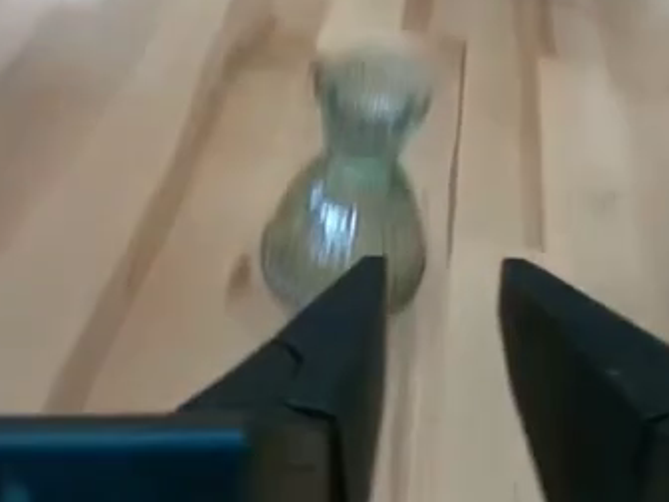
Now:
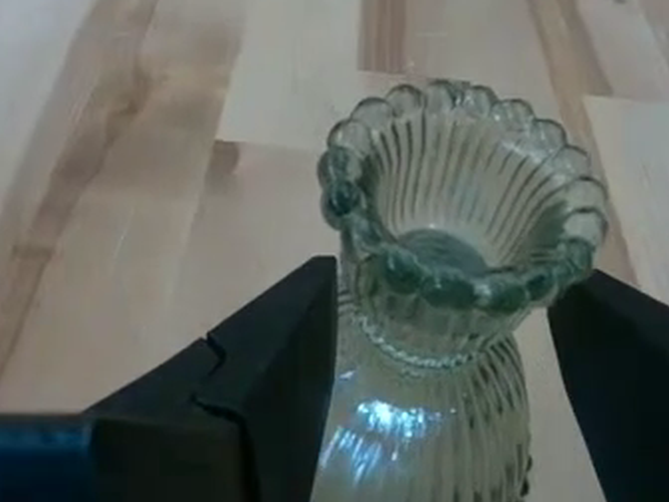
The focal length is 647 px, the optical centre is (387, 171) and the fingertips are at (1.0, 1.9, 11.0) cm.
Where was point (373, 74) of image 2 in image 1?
[409, 32]
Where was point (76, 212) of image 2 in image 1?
[233, 91]
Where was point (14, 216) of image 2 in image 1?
[200, 93]
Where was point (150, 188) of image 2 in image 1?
[273, 81]
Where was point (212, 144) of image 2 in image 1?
[309, 62]
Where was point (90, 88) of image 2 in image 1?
[241, 27]
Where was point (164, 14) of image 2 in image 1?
out of view
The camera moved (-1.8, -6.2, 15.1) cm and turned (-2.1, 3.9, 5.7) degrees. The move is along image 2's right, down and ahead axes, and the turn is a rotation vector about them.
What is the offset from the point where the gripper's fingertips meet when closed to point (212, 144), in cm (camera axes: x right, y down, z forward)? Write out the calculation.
In image 1: (309, 62)
Lens distortion: small
Without the rotation = (309, 62) rotated by (2.1, -3.9, -5.7) degrees = (251, 47)
Shift in y = 47 - 144 = -97 px
Pixels from centre = 47 - 171 = -124 px
Depth = (focal length * move down - pixels from centre * move ahead) / shift = (647 * (-6.2) - (-124) * 15.1) / (-97) = (-4011.4 - (-1872.4)) / (-97) = -2139 / (-97) = 22.1 cm
Right of the camera = (x - centre x) * depth / focal length = (212 - 387) * 22.1 / 647 = -6.0 cm
Down from the camera = (y - centre y) * depth / focal length = (144 - 171) * 22.1 / 647 = -0.9 cm
From the fingertips = (right, down, depth) - fingertips = (-6.0, -0.9, 22.1) - (1.0, 1.9, 11.0) = (-7.0, -2.8, 11.1) cm
Between the fingers? no
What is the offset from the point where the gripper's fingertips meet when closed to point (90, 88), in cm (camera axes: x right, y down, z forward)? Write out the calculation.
In image 1: (241, 27)
Lens distortion: small
Without the rotation = (241, 27) rotated by (2.1, -3.9, -5.7) degrees = (177, 17)
Shift in x = 177 - 90 = 87 px
Pixels from centre = 177 - 387 = -210 px
Depth = (focal length * move right - pixels from centre * move ahead) / shift = (647 * (-1.8) - (-210) * 15.1) / 87 = (-1164.6 - (-3171)) / 87 = 2006.4 / 87 = 23.1 cm
Right of the camera = (x - centre x) * depth / focal length = (90 - 387) * 23.1 / 647 = -10.6 cm
Down from the camera = (y - centre y) * depth / focal length = (88 - 171) * 23.1 / 647 = -3.0 cm
From the fingertips = (right, down, depth) - fingertips = (-10.6, -3.0, 23.1) - (1.0, 1.9, 11.0) = (-11.6, -4.9, 12.1) cm
Between the fingers? no
